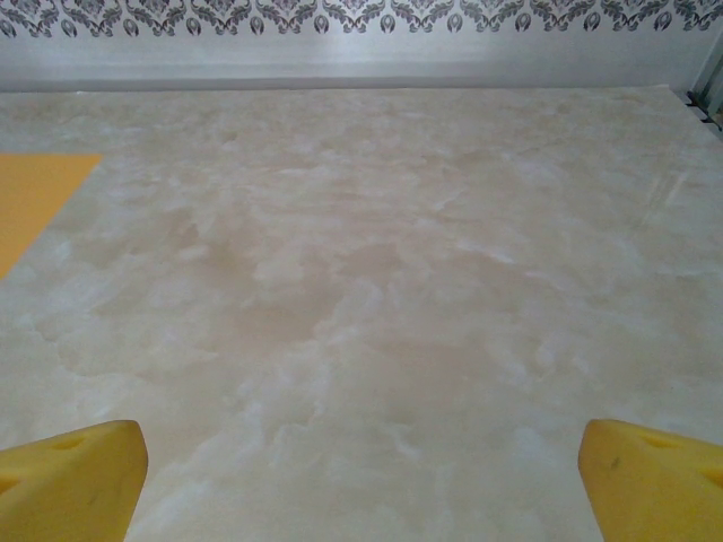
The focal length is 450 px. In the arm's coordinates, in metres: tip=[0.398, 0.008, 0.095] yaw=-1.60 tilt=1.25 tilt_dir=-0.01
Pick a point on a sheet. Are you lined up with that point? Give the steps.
Sheet: at (34, 198)
Going straight down, the gripper lands: below the image
Error right in the image ≈ -0.227 m
Error up in the image ≈ 0.210 m
Image right, in the arm's axes = (cos(yaw), sin(yaw)) = (cos(-1.60), sin(-1.60)) = (-0.029, -1.000)
Image up, in the arm's axes = (-sin(yaw), cos(yaw)) = (1.000, -0.029)
Move = error right × image right + error up × image up = -0.227 × (-0.029, -1.000) + 0.210 × (1.000, -0.029) = (0.217, 0.221) m
Target = tip + move = (0.398, 0.008) + (0.217, 0.221) = (0.615, 0.229) m
Distance to move = √(0.217² + 0.221²) = 0.310 m
Lined up (within 0.02 m)? 0.310 ≥ 0.02, so no
